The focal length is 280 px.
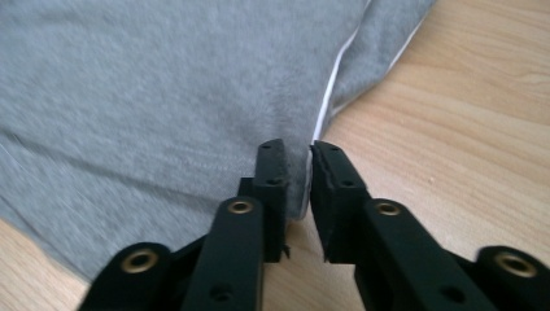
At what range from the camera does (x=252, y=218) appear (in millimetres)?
67

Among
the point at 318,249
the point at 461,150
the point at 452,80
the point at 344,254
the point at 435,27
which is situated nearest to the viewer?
the point at 344,254

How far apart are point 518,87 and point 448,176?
82 mm

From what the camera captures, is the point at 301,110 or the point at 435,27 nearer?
the point at 301,110

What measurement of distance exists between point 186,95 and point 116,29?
0.07m

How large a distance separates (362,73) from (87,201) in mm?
145

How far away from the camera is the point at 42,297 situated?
107mm

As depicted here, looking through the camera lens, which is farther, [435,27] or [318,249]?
[435,27]

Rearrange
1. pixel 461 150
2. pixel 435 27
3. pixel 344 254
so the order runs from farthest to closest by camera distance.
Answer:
pixel 435 27 → pixel 461 150 → pixel 344 254

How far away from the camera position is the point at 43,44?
6.62 inches

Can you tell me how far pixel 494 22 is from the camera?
189 millimetres

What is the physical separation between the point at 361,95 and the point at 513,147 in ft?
0.27

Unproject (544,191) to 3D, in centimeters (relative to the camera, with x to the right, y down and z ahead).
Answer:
(12.9, 1.7, 13.4)

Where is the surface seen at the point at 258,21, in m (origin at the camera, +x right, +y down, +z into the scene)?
(-0.010, -0.086, 0.179)

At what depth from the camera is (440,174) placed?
13.6cm

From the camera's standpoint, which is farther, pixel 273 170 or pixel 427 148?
pixel 427 148

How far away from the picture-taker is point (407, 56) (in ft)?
0.56

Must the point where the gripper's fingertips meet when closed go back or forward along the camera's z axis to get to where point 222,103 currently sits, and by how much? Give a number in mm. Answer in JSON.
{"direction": "forward", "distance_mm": 32}

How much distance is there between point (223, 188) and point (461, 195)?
0.360 ft

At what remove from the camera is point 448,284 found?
47 mm

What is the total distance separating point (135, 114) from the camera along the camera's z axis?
0.454ft

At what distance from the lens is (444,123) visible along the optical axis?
150 mm

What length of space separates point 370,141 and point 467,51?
0.10 meters

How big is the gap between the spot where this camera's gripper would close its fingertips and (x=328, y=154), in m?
0.02

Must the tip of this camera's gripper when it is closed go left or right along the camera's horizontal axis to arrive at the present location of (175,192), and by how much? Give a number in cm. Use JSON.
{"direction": "left", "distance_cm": 4.8}

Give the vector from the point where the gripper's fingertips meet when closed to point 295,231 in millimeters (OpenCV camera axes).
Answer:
(-1, 24, 1)

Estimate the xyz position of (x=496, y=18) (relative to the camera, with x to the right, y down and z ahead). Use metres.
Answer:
(0.151, -0.093, 0.191)
